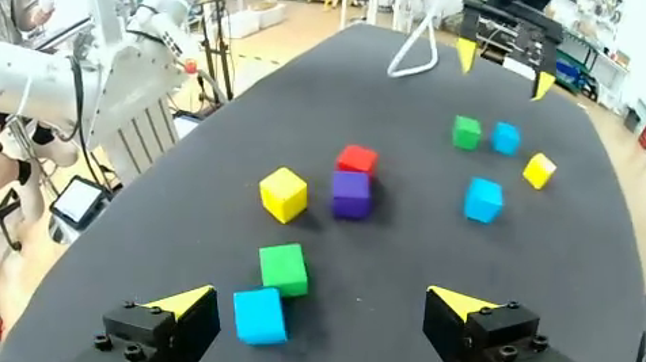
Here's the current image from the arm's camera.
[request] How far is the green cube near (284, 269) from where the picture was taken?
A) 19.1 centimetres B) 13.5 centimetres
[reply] A
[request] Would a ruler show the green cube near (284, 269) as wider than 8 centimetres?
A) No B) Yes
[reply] A
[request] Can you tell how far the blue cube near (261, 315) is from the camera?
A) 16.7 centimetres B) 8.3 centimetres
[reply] A
